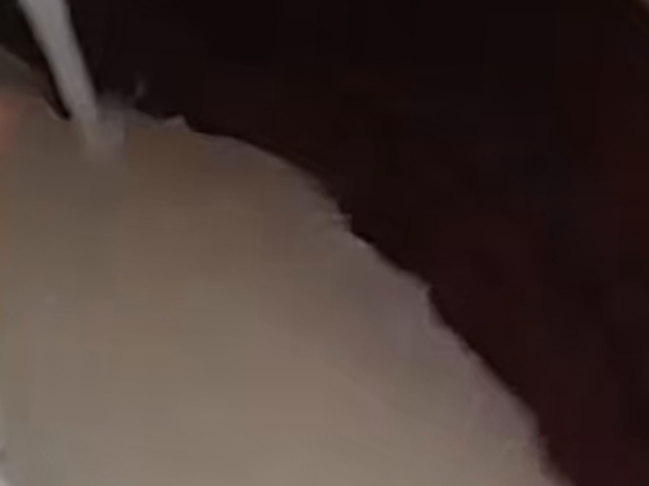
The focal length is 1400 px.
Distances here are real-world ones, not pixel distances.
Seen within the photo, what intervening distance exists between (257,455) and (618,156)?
0.207 metres

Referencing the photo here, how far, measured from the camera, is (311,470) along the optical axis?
2.041 feet

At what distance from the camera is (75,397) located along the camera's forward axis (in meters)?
0.598

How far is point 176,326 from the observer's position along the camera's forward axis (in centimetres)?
60.8

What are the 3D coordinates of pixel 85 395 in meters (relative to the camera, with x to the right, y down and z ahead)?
(-0.103, 0.065, 0.599)

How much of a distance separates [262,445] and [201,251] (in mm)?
90

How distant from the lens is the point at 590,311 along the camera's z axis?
617 millimetres

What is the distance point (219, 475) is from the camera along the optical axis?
61.5 centimetres

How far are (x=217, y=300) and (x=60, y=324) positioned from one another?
6.8 cm

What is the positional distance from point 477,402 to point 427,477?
0.040m

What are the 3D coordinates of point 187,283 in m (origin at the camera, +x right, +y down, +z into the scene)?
(-0.059, 0.017, 0.608)

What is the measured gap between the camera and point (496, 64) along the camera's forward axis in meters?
0.618

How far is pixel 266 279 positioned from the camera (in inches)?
24.14

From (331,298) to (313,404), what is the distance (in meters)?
0.048

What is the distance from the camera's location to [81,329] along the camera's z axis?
0.598 m

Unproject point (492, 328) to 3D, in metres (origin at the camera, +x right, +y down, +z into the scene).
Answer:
(0.076, 0.038, 0.631)

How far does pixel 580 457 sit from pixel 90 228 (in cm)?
23.9

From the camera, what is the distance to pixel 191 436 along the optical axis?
61.1 centimetres
